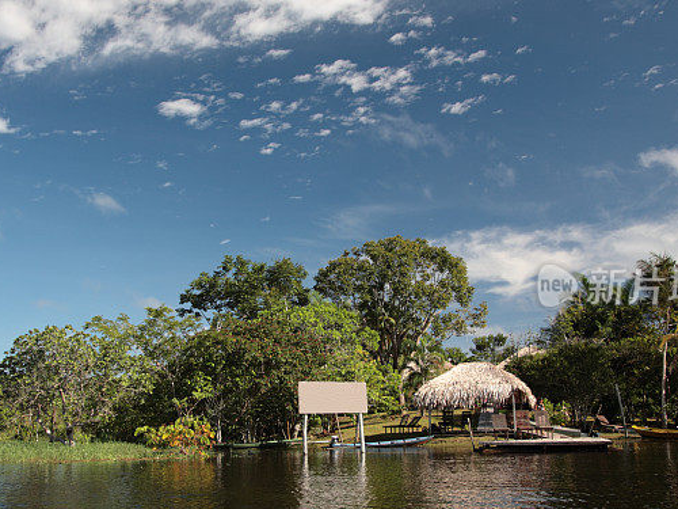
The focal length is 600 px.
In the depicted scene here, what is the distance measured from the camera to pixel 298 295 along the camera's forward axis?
45.3m

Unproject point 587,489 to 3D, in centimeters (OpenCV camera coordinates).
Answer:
(613, 584, 1516)

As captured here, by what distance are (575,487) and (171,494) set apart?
1024 centimetres

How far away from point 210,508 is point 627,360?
28117 mm

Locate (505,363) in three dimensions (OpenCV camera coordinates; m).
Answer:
(9.94, 6.62, 36.93)

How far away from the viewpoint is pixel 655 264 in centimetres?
3883

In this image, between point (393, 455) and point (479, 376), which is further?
point (479, 376)

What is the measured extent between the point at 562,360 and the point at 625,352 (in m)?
3.60

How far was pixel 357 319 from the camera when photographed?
36701 mm

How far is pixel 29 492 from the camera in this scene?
15244 mm

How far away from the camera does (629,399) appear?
3457 cm

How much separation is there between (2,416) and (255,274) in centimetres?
2029

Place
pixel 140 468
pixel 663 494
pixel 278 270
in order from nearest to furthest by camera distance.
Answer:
pixel 663 494, pixel 140 468, pixel 278 270

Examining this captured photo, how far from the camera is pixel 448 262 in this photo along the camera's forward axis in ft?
141

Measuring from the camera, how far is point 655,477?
56.0ft

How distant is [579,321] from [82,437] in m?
32.1

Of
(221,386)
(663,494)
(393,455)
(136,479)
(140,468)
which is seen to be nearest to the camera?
(663,494)

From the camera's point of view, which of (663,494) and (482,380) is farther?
(482,380)

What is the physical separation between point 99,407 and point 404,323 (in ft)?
69.7

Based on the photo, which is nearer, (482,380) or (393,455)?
(393,455)

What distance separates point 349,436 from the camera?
115ft

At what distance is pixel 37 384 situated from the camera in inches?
1125

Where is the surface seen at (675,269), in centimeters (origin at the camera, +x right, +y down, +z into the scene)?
(2071, 104, 3896)
